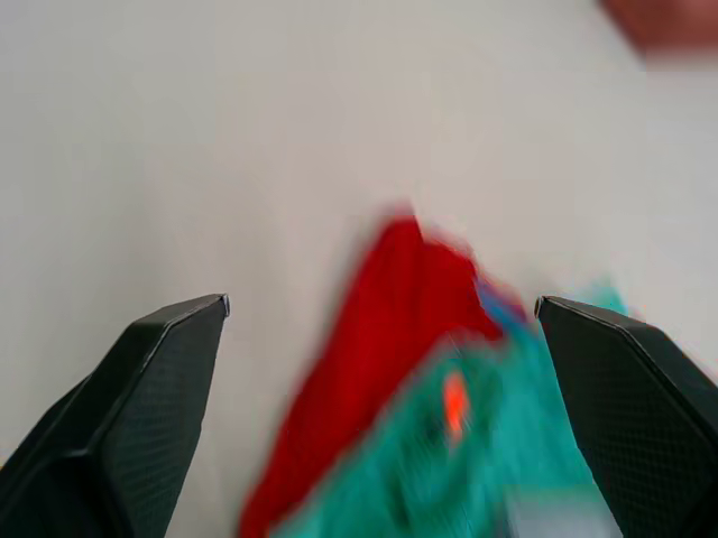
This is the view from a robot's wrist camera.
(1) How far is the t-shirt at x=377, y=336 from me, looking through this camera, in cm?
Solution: About 20.4 cm
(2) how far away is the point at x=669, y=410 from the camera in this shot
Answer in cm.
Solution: About 6.0 cm
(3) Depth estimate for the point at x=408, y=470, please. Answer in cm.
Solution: About 16.5 cm
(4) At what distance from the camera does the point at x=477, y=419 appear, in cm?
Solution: About 17.7 cm
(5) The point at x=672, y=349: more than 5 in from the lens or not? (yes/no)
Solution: No
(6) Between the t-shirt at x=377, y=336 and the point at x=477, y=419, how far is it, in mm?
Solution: About 56 mm
